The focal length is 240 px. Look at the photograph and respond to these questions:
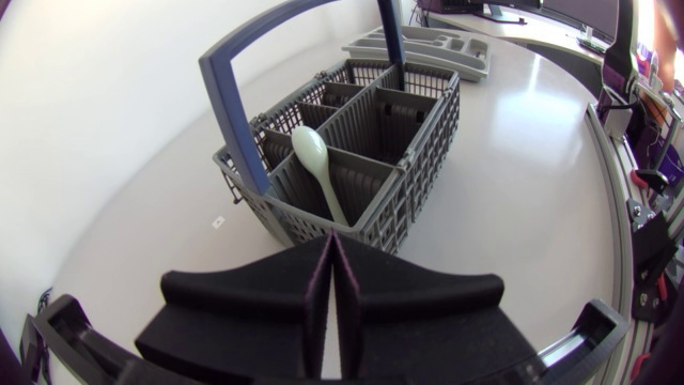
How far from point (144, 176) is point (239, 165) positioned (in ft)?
1.607

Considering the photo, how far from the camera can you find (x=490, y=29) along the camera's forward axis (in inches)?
30.57

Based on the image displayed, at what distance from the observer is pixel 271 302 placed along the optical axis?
38mm

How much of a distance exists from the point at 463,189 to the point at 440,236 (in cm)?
7.1

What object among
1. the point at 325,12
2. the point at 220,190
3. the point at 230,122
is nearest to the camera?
the point at 230,122

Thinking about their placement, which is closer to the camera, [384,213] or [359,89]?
[384,213]

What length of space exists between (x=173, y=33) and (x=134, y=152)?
31.6 cm

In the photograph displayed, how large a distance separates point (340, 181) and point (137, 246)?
0.369 m

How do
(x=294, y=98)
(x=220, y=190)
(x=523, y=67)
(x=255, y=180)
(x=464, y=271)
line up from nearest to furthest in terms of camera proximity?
(x=255, y=180), (x=464, y=271), (x=294, y=98), (x=220, y=190), (x=523, y=67)

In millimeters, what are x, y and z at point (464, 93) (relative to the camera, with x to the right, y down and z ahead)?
(258, -157, 404)

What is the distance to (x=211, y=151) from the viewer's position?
0.437 m

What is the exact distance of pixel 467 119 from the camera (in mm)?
347

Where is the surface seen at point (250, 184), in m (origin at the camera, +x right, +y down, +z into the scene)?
(-0.050, 0.006, 0.142)

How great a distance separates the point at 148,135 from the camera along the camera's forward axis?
1.568 feet

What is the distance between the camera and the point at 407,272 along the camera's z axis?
0.054 meters

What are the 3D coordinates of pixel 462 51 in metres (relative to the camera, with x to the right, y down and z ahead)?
(0.311, -0.292, 0.465)

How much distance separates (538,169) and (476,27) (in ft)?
3.087

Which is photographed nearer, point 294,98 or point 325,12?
point 294,98

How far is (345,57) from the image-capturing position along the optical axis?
0.658 metres

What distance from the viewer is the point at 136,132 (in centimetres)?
44.8

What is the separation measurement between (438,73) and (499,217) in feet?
0.576

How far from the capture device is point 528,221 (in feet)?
0.665

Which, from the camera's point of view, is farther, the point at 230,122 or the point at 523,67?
the point at 523,67
